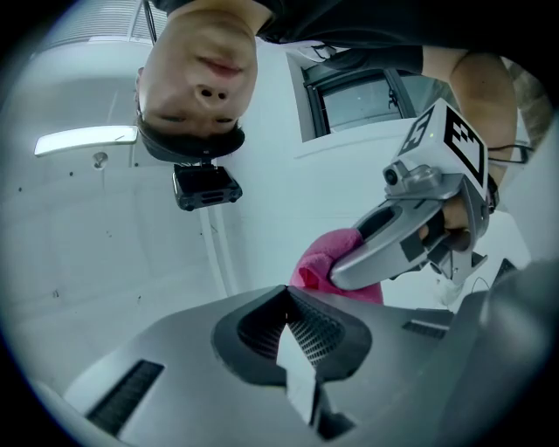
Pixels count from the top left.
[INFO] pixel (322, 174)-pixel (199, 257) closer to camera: pixel (322, 174)
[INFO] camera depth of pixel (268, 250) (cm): 143
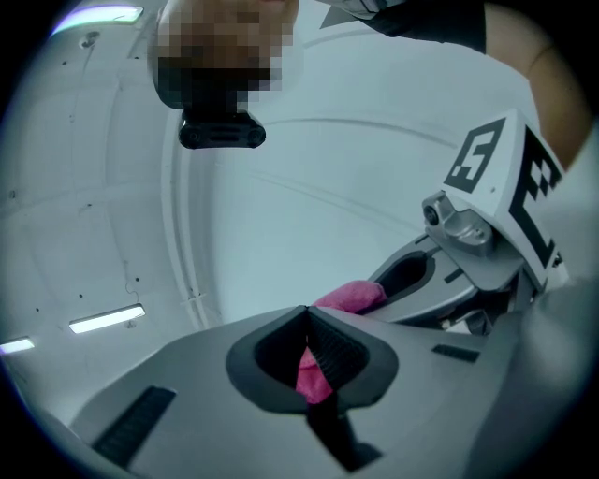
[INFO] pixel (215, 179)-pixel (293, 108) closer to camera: pixel (293, 108)
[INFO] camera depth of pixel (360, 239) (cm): 49
